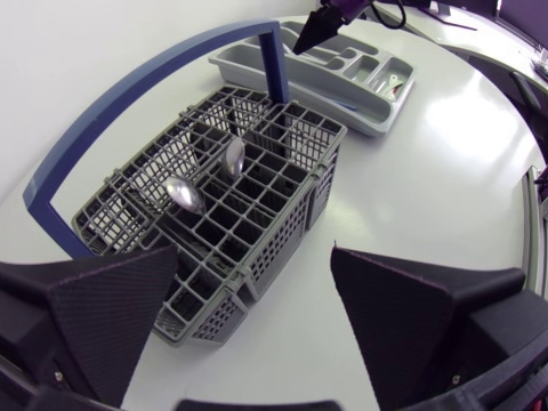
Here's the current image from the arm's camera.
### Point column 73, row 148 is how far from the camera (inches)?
3.5

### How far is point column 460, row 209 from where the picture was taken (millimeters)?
299

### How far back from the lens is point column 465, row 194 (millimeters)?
311

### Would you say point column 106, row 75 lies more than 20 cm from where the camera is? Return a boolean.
true

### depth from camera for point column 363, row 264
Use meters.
0.081

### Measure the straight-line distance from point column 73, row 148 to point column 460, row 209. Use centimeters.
41.4

